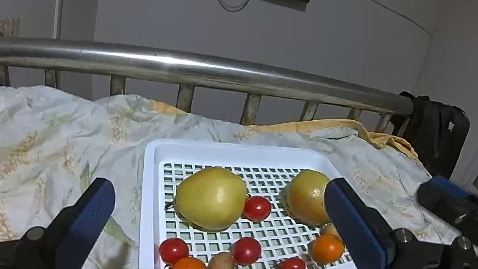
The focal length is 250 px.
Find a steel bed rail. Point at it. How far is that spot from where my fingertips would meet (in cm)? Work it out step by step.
Where the fingertips would meet: at (218, 172), depth ≈ 13.1 cm
Steel bed rail: at (120, 61), depth ≈ 42.7 cm
Ahead = object depth - fingertip depth = 42.7 - 13.1 = 29.6 cm
Right of the fingertips ≈ -17.5 cm
Down from the fingertips ≈ -11.5 cm
Straight-line distance = √(ahead² + right² + down²) = √(29.6² + (-17.5)² + (-11.5)²) = 36.3 cm
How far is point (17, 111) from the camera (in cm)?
30.9
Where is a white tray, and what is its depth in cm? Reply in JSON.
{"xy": [267, 169], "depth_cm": 40.9}
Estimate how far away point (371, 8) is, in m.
1.492
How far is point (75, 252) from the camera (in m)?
0.069
